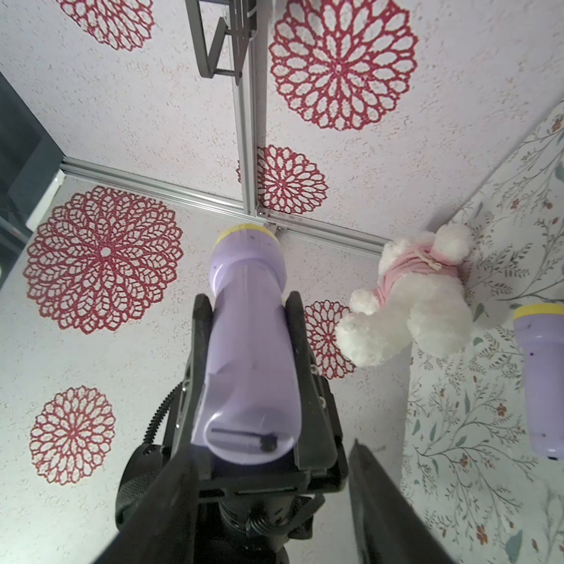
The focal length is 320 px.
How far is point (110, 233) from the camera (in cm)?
81.0
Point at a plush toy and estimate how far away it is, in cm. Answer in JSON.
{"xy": [415, 308], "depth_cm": 41.0}
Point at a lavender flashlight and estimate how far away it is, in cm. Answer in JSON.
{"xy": [546, 328], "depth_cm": 28.4}
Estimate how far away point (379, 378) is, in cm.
70.4
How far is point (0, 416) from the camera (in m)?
0.656
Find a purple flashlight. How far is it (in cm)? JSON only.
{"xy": [249, 413], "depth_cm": 10.1}
